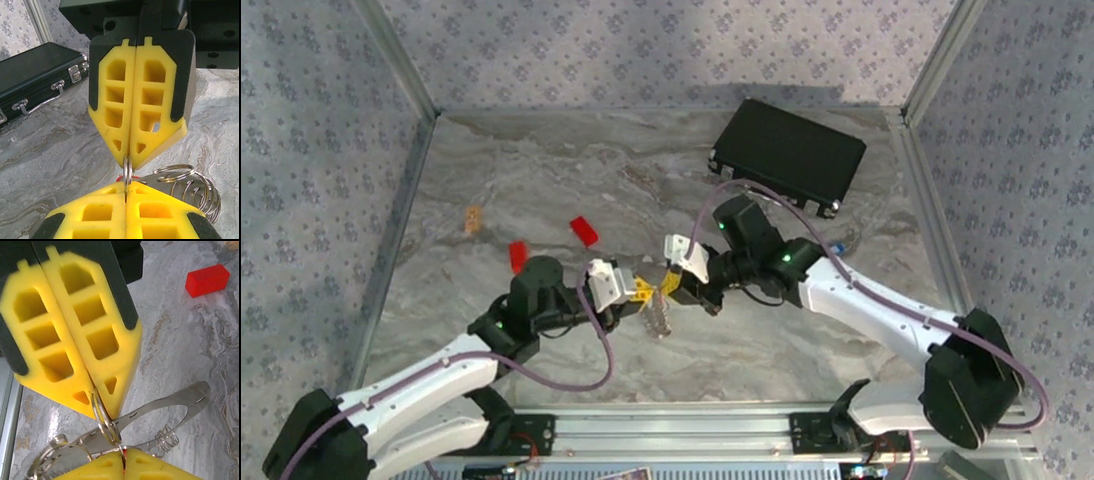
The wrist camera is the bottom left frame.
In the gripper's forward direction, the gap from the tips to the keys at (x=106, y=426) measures 5 millimeters.
